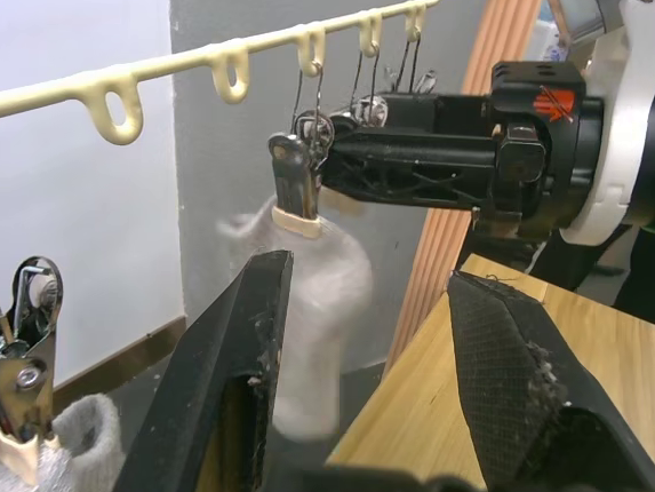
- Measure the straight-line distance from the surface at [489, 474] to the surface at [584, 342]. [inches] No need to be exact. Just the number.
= 16
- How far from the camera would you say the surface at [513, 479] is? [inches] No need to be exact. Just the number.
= 3
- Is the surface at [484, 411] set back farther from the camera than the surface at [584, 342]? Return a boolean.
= false
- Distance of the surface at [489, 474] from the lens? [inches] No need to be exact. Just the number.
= 3
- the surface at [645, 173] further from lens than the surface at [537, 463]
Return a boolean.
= true
